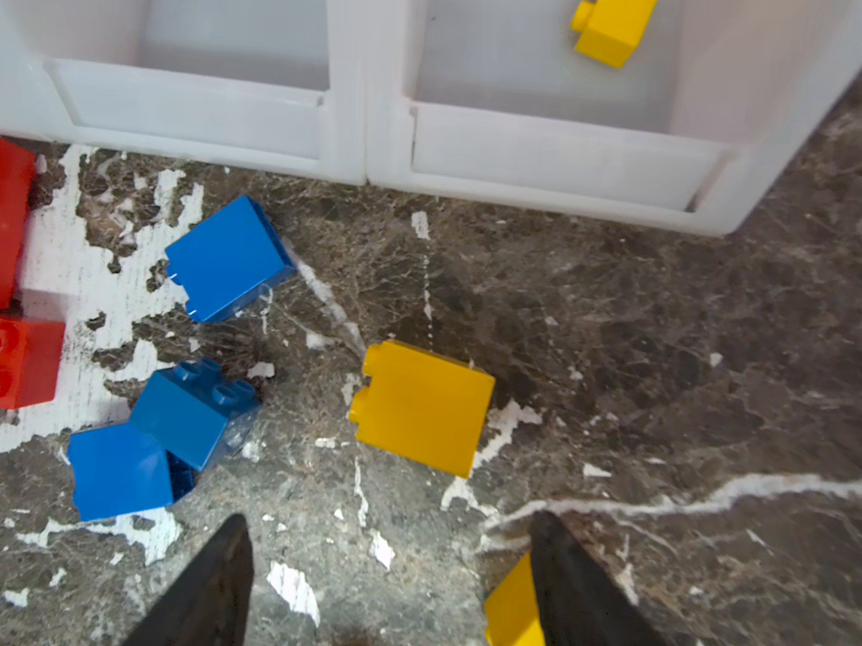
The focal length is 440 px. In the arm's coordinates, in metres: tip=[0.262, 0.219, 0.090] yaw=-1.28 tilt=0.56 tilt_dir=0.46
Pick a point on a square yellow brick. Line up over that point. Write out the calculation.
Square yellow brick: at (420, 406)
Going straight down, the gripper lands at: (399, 465)
Offset right in the picture ≈ 0.006 m
Offset up in the picture ≈ 0.018 m
Picture right, in the arm's axes = (cos(yaw), sin(yaw)) = (cos(-1.28), sin(-1.28)) = (0.287, -0.958)
Picture up, in the arm's axes = (-sin(yaw), cos(yaw)) = (0.958, 0.287)
Move = offset right * picture right + offset up * picture up = 0.006 * (0.287, -0.958) + 0.018 * (0.958, 0.287) = (0.019, -0.001) m
New position = tip + move = (0.262, 0.219) + (0.019, -0.001) = (0.281, 0.218) m
Length of the move = sqrt(0.019^2 + (-0.001)^2) = 0.019 m
Already lined up (within 0.02 m)? 0.019 < 0.02, so yes
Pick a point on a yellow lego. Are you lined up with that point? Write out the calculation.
Yellow lego: at (512, 629)
Going straight down, the gripper lands at: (399, 465)
Offset right in the picture ≈ 0.036 m
Offset up in the picture ≈ -0.051 m
Picture right, in the arm's axes = (cos(yaw), sin(yaw)) = (cos(-1.28), sin(-1.28)) = (0.287, -0.958)
Picture up, in the arm's axes = (-sin(yaw), cos(yaw)) = (0.958, 0.287)
Move = offset right * picture right + offset up * picture up = 0.036 * (0.287, -0.958) + (-0.051) * (0.958, 0.287) = (-0.039, -0.049) m
New position = tip + move = (0.262, 0.219) + (-0.039, -0.049) = (0.223, 0.170) m
Length of the move = sqrt((-0.039)^2 + (-0.049)^2) = 0.063 m
Lined up (within 0.02 m)? 0.063 >= 0.02, so no
